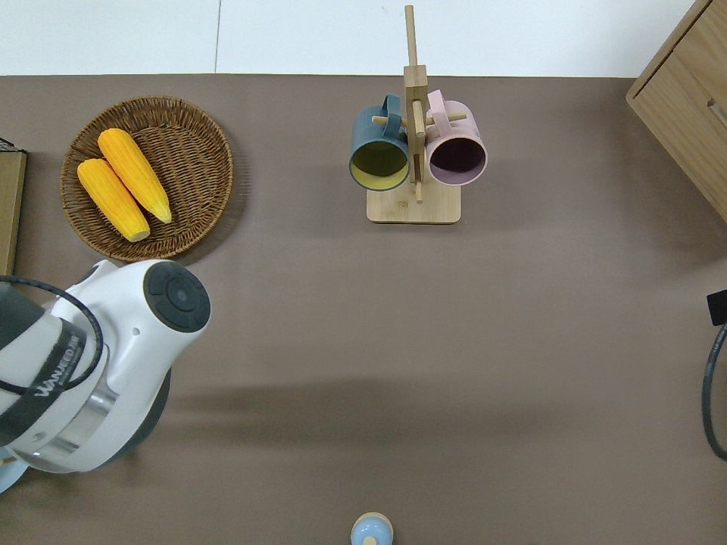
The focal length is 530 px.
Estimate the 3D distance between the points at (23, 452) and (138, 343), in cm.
10.9
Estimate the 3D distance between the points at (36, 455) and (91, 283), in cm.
14.5
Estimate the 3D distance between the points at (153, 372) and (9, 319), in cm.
10.6
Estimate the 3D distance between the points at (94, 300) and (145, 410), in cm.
10.2
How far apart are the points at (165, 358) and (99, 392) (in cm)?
5.3
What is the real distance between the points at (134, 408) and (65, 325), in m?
0.08
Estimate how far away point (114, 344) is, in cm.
42.6
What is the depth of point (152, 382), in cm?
43.5
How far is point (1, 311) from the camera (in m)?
0.36
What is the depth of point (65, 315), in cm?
46.8
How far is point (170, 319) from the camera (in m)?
0.43
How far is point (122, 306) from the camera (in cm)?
42.7
